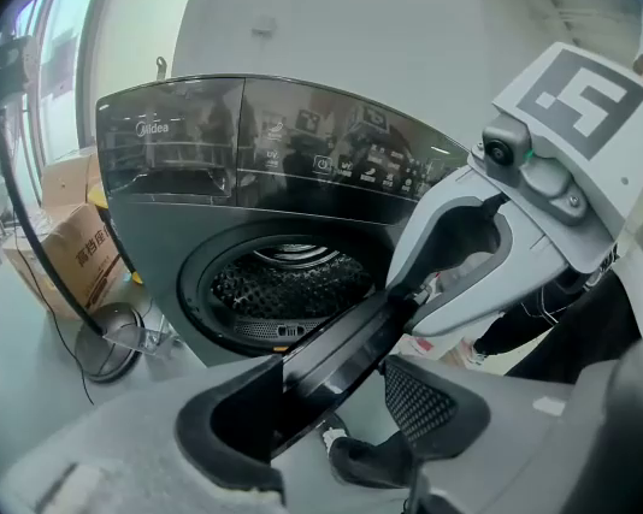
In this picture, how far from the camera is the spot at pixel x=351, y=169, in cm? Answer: Around 18.2 centimetres.
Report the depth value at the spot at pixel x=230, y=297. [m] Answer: 0.409 metres or so.
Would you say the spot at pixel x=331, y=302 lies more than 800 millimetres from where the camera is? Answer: Nope.
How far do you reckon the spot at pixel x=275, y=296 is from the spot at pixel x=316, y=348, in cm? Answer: roughly 37.2 centimetres
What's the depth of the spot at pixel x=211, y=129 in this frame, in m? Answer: 0.141 metres from the camera.
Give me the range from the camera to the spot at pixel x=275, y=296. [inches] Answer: About 17.8 inches.
